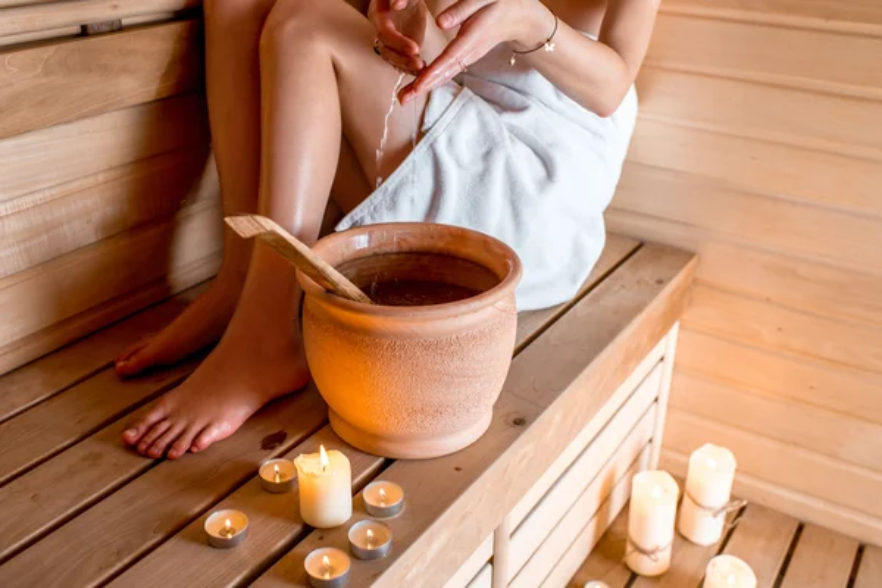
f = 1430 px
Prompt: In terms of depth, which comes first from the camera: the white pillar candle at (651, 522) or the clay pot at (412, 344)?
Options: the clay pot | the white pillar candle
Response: the clay pot

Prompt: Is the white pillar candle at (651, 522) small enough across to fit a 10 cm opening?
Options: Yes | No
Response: Yes

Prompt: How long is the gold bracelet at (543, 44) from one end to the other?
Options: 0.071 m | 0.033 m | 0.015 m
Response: 0.071 m

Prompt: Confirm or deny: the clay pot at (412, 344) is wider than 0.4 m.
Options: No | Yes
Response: No

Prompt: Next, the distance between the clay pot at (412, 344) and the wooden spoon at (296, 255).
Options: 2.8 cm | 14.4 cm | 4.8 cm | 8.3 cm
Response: 14.4 cm

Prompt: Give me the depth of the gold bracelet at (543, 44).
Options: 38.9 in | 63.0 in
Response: 63.0 in

